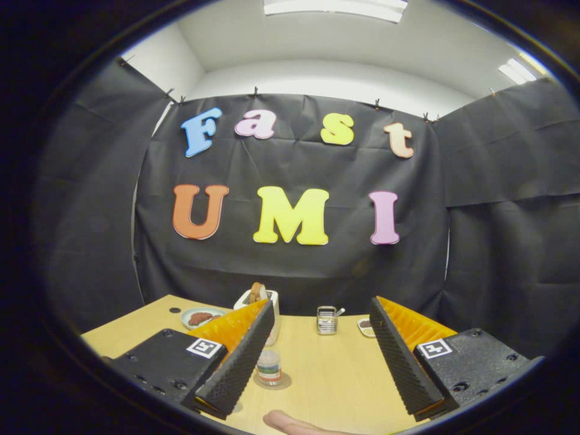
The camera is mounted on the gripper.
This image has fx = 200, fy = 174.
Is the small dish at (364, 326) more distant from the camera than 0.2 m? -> yes
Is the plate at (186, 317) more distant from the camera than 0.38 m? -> yes
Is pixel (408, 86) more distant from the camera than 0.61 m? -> yes
